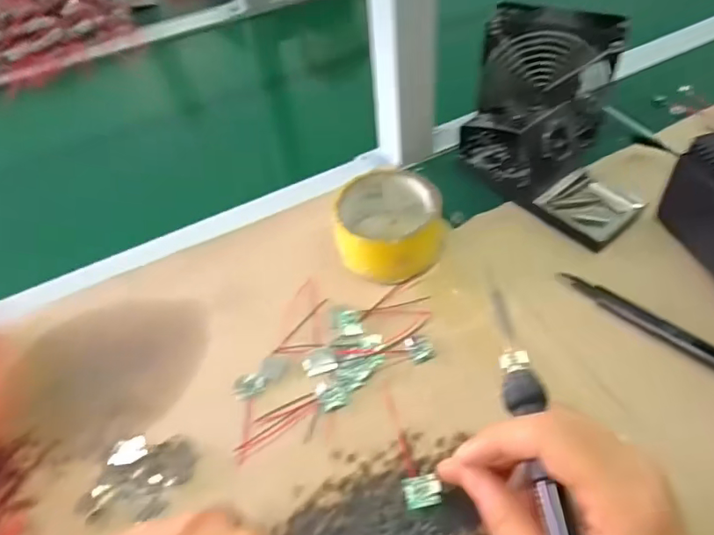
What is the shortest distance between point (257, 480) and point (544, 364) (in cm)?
20.9

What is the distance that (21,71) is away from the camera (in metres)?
0.724

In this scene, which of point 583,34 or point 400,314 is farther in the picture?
point 583,34

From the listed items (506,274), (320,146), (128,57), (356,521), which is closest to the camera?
(356,521)

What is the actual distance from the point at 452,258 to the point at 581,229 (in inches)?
4.47

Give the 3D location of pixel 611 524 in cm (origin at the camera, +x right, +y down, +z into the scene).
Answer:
(10.7, 10.9, 21.9)

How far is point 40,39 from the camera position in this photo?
0.743 m

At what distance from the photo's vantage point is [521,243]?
0.445 m

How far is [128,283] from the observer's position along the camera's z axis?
448 mm

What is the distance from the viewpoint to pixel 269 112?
37.19 inches

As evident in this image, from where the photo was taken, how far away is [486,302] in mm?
410

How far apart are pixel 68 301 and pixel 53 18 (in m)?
0.524

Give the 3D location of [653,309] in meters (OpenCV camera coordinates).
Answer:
(0.220, 0.031, 0.384)

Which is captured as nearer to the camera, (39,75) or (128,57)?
(39,75)

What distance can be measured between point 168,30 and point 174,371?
576 millimetres

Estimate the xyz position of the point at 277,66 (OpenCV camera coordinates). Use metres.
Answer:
(-0.133, -0.338, 0.905)

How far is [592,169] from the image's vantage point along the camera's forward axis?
50.5cm

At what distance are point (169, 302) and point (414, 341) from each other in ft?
0.660

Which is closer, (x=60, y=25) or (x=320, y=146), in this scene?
(x=60, y=25)

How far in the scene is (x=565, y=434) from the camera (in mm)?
234

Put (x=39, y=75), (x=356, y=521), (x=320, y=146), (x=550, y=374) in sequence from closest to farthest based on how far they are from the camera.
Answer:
(x=356, y=521)
(x=550, y=374)
(x=39, y=75)
(x=320, y=146)

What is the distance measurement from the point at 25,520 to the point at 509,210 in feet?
1.373

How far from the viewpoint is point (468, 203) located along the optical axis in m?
0.530
